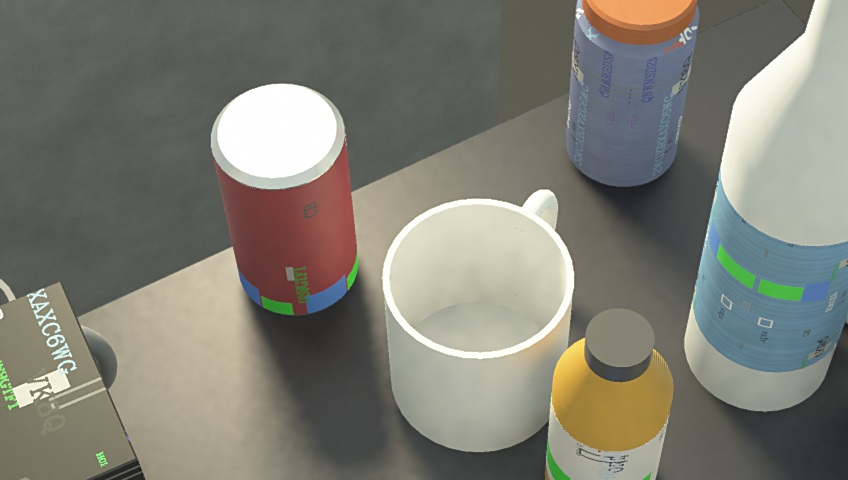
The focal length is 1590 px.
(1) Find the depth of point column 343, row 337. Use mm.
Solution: 854 mm
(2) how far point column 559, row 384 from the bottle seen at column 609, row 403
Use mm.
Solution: 28 mm
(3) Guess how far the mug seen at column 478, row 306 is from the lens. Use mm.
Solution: 858 mm
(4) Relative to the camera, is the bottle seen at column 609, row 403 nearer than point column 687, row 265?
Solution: yes
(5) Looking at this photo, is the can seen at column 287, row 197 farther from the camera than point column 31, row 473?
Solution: yes
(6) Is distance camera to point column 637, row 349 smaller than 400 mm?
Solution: no
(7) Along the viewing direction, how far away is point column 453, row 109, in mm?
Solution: 1521 mm
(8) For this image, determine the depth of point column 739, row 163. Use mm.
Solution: 690 mm
